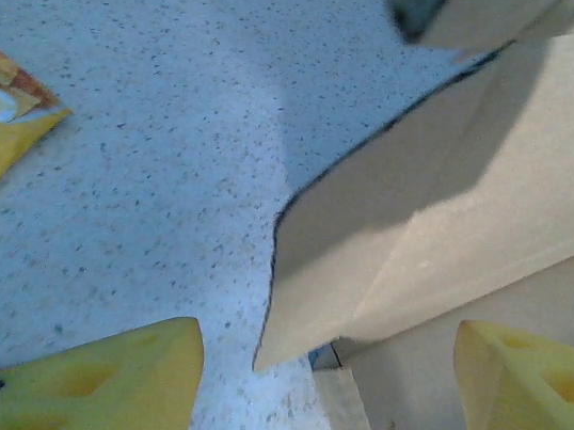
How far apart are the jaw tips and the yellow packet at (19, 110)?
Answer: 8.3 inches.
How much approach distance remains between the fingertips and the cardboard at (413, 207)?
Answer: 1.0 inches.
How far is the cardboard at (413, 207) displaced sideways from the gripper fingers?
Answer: 0.9 inches right.
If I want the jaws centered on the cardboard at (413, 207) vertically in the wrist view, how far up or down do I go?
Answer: 0.8 inches up.
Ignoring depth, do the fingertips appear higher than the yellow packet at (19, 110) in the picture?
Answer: No.
